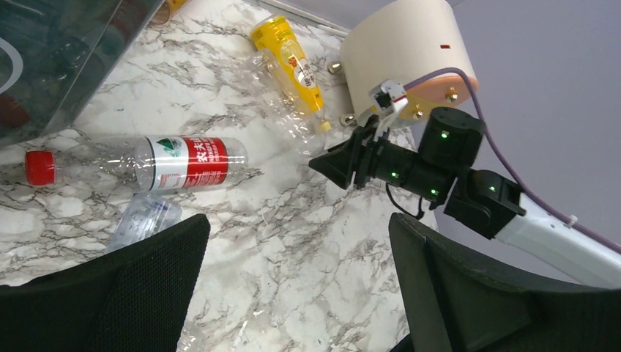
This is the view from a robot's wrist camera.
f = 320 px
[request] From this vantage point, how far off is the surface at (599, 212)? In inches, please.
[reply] 26.8 in
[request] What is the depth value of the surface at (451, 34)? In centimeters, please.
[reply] 57.0 cm
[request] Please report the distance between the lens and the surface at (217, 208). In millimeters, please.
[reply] 445 mm
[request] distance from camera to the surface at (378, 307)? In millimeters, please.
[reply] 628 mm
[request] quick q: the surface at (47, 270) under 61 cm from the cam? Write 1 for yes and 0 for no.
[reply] 1
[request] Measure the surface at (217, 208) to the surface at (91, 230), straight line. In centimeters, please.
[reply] 15.1 cm
